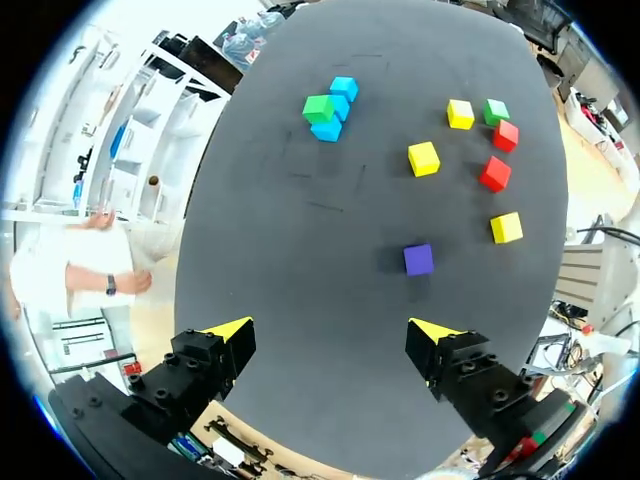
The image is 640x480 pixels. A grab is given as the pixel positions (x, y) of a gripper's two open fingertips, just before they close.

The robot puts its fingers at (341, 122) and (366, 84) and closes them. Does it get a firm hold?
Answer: No

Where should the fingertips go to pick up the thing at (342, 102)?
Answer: [[299, 115], [348, 124]]

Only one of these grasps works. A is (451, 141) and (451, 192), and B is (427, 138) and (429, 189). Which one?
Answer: B

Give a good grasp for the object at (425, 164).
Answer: [[403, 167], [440, 158]]

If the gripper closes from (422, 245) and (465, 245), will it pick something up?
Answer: No

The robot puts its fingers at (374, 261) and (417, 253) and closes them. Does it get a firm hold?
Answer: No

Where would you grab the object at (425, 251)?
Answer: [[395, 263], [438, 255]]

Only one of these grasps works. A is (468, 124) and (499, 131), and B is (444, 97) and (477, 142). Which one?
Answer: B

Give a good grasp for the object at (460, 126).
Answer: [[441, 116], [475, 120]]

